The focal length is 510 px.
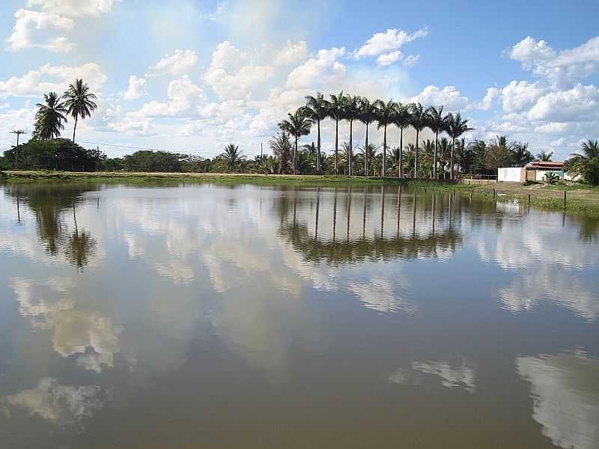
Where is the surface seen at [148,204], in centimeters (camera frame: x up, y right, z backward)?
(112, -850, -2877)

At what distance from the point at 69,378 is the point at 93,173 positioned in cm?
6744

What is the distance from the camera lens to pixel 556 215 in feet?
92.0

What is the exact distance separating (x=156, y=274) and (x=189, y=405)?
614cm

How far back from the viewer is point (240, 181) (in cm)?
6675

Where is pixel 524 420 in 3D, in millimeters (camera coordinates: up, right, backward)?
(-2015, 2316, -5258)

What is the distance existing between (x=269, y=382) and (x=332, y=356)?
3.70 feet

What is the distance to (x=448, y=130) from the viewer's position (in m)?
76.9

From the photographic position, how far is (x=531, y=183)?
181ft

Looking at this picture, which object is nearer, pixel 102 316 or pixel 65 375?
pixel 65 375

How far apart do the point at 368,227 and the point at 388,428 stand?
50.0 feet

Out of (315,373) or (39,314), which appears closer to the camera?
(315,373)

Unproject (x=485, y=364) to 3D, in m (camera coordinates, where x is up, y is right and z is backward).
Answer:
(-1.82, 2.41, -6.61)

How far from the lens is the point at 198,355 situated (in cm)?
659

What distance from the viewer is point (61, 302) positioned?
8820 millimetres

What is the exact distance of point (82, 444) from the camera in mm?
4645

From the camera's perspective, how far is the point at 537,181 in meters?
57.2

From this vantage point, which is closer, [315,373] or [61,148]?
[315,373]

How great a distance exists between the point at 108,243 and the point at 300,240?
5.85 m

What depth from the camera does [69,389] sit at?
18.5 feet

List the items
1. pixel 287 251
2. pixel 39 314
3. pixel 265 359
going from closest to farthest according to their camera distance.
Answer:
pixel 265 359
pixel 39 314
pixel 287 251

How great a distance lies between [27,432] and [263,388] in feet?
7.73

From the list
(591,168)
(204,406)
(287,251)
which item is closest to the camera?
(204,406)
